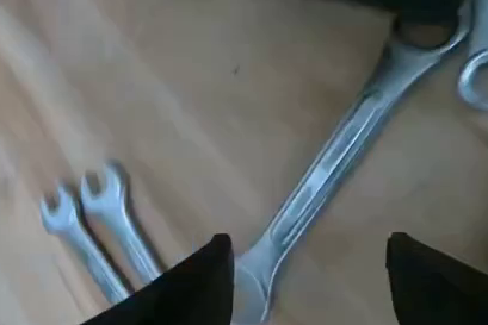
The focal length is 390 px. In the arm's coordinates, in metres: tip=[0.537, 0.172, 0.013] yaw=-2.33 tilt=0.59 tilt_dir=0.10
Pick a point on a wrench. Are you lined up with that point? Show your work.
Wrench: at (345, 147)
Going straight down, the gripper lands at: (332, 242)
Gap right in the image ~ 0.004 m
Gap up in the image ~ 0.030 m
Image right, in the arm's axes = (cos(yaw), sin(yaw)) = (cos(-2.33), sin(-2.33)) = (-0.688, -0.725)
Image up, in the arm's axes = (-sin(yaw), cos(yaw)) = (0.725, -0.688)
Move = gap right * image right + gap up * image up = 0.004 * (-0.688, -0.725) + 0.030 * (0.725, -0.688) = (0.019, -0.024) m
New position = tip + move = (0.537, 0.172) + (0.019, -0.024) = (0.556, 0.148) m
Distance to move = sqrt(0.019**2 + (-0.024)**2) = 0.031 m
Lined up (within 0.02 m)? 0.031 >= 0.02, so no
